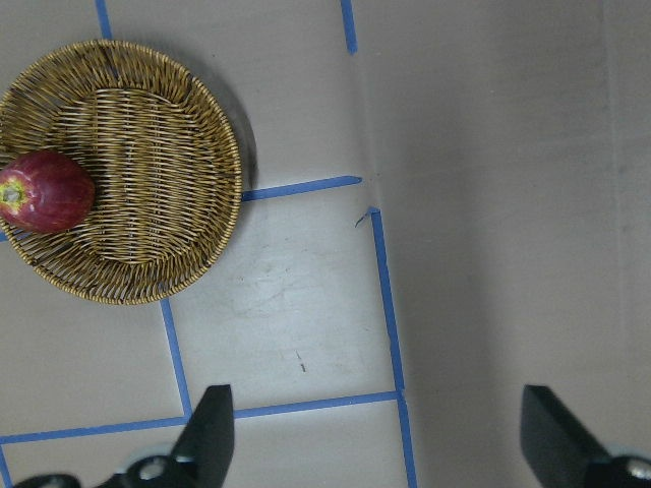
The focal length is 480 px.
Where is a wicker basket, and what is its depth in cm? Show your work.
Position in the image: (112, 104)
Edges: (121, 42), (121, 303)
Apparent span = 303 - 42 = 261 px
True span ≈ 24.3 cm
Distance = focal length × true span / apparent span = 480 × 24.3 / 261 = 44.7 cm
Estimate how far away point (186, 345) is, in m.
0.508
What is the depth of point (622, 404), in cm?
49.7
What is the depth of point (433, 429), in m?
0.510
